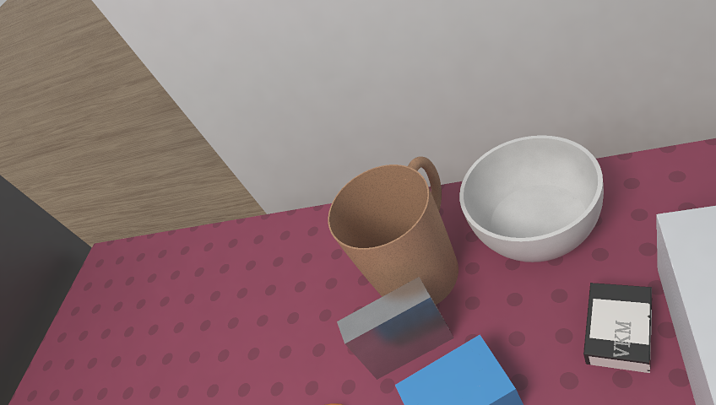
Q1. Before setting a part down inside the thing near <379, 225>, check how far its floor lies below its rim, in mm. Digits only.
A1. 99

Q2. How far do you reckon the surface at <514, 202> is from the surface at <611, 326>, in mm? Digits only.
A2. 156

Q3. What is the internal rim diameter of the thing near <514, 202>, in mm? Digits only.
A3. 110

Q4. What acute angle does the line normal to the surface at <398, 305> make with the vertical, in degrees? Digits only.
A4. 0

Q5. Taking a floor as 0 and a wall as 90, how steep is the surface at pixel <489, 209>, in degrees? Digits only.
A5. 58

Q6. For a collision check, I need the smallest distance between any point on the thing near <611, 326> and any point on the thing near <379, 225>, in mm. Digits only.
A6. 113

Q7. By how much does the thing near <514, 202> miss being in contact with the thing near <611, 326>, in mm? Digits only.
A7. 32

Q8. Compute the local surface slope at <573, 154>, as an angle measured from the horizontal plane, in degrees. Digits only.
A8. 86

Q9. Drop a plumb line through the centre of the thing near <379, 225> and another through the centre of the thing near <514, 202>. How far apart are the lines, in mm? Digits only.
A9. 120

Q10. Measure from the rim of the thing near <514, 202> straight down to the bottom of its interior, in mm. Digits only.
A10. 50

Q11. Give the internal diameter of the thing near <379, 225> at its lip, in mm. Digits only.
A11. 85

